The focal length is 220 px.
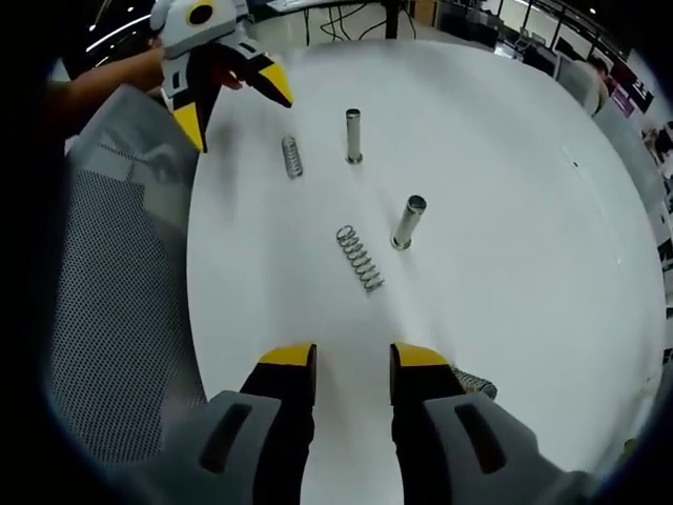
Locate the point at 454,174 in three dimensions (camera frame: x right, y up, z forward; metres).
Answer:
(0.110, 0.076, 0.197)

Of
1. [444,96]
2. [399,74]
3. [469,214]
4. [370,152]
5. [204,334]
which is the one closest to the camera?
[204,334]

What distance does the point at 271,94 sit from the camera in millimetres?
153

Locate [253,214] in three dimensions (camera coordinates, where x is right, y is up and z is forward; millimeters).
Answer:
(-84, 32, 192)

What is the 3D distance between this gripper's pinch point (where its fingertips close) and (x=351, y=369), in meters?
0.028

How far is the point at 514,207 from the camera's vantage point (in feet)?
0.593

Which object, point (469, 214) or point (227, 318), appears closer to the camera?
point (227, 318)

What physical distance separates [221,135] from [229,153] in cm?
5.5

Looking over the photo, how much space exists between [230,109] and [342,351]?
367 mm

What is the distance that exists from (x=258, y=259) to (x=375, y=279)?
0.096 metres

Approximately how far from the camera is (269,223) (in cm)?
18.7

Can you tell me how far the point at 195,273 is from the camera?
17.5 cm

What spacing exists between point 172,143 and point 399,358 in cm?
36.8

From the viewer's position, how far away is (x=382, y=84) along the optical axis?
0.872 feet

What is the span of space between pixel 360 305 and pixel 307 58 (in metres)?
0.472

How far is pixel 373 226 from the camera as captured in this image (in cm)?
18.0

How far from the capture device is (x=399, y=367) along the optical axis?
0.082 meters

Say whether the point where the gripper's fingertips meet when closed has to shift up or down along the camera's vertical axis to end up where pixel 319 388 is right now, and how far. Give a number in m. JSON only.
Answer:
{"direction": "down", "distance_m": 0.038}

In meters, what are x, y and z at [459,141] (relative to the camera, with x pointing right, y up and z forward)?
(0.133, 0.126, 0.215)

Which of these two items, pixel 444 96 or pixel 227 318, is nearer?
pixel 227 318

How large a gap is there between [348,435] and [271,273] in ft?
0.461

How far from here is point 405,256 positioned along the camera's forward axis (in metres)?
0.169

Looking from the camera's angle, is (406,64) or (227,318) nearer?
(227,318)

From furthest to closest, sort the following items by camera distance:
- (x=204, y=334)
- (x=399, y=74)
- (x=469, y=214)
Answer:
1. (x=399, y=74)
2. (x=469, y=214)
3. (x=204, y=334)

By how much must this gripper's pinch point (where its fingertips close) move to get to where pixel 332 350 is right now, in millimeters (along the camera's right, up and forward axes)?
(-13, -10, 21)

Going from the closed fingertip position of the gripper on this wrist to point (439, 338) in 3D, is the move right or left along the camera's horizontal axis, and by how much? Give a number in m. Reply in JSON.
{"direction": "right", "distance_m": 0.065}

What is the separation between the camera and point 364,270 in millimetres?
162
